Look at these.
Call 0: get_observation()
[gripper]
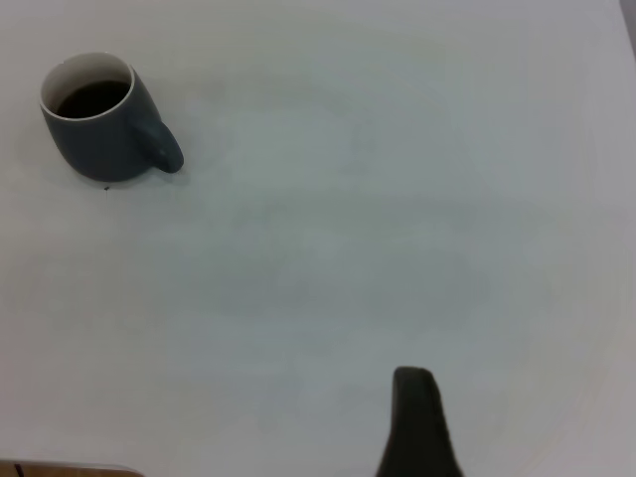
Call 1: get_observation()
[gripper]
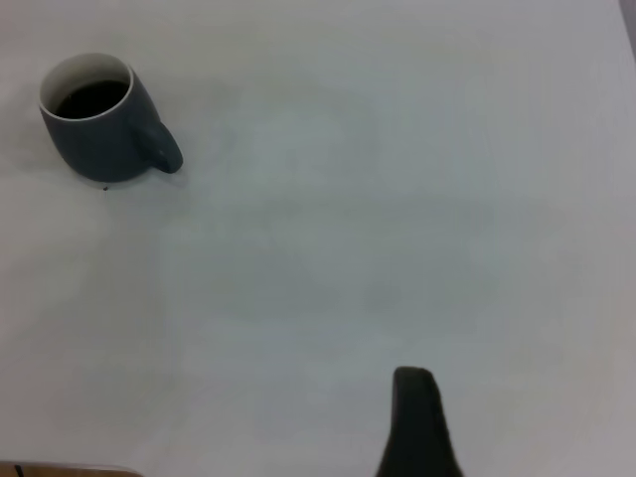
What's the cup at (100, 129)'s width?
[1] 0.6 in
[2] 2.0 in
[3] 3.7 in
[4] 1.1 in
[3] 3.7 in
